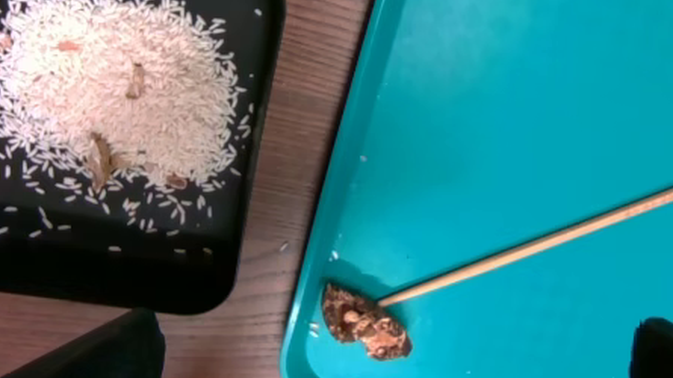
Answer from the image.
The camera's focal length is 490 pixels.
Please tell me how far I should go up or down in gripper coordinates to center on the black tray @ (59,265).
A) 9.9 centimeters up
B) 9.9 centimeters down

B

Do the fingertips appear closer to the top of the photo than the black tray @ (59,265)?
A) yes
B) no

B

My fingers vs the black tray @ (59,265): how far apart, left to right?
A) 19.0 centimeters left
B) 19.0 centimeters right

A

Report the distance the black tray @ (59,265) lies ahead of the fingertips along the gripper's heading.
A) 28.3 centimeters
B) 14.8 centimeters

B

